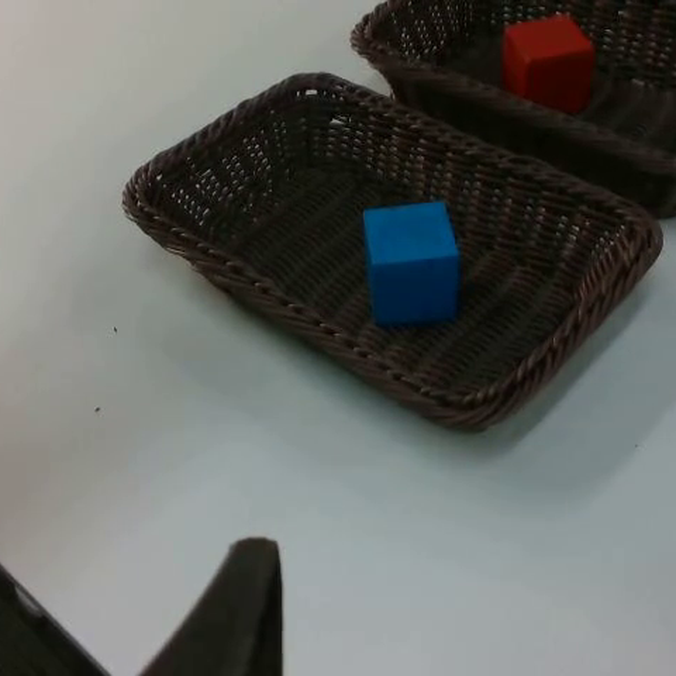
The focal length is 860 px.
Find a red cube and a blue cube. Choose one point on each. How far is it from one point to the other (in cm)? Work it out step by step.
Red cube: at (547, 61), depth ≈ 59.8 cm
Blue cube: at (411, 262), depth ≈ 47.8 cm
Offset in the image plane ≈ 18.6 cm
Depth offset = 59.8 − 47.8 = 12.0 cm
Distance = √(offset in the image plane² + depth offset²) = √(18.6² + 12.0²) = 22.1 cm
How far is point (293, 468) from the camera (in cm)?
46.5
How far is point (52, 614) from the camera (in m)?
0.419
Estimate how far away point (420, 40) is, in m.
0.675
